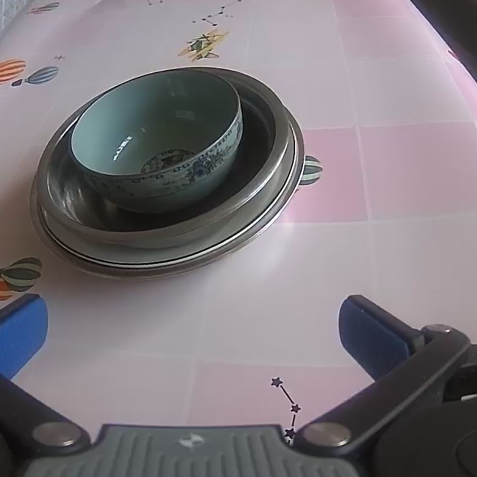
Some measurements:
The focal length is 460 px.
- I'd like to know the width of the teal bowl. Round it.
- Side to side, the width of the teal bowl is about 4 in.
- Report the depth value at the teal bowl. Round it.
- The distance between the lens and the teal bowl is 13 in.
